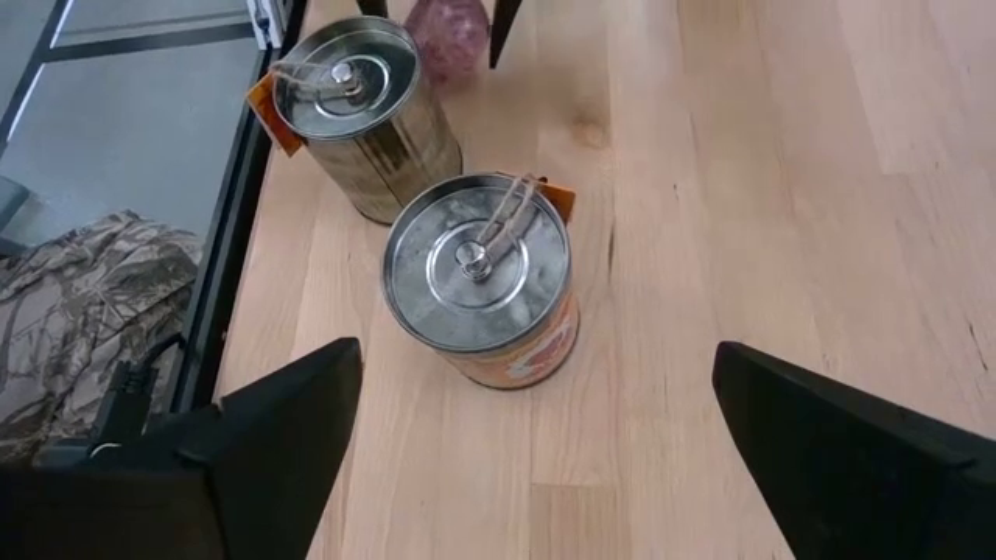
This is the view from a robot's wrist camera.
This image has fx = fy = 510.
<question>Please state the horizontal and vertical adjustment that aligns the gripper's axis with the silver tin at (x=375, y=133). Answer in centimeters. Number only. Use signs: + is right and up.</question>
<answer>-6.7, 3.7</answer>
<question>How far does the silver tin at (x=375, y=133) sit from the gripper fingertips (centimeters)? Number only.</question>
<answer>16.6</answer>
